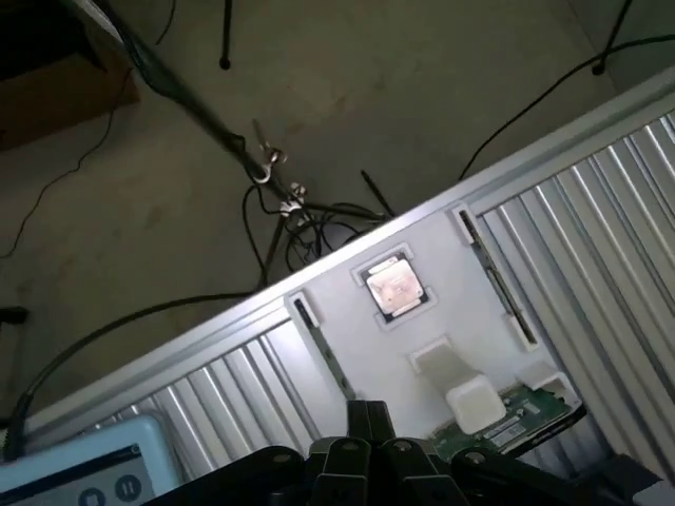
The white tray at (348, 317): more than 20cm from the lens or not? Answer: yes
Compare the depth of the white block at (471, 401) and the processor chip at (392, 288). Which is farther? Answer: the processor chip
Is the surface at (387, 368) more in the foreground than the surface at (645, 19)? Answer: yes
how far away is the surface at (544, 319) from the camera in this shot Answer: approximately 39.5cm
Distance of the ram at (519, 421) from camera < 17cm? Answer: no
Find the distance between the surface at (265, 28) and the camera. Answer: approximately 128.4cm
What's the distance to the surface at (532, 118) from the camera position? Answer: approximately 124.4cm
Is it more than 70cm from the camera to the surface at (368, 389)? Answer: no
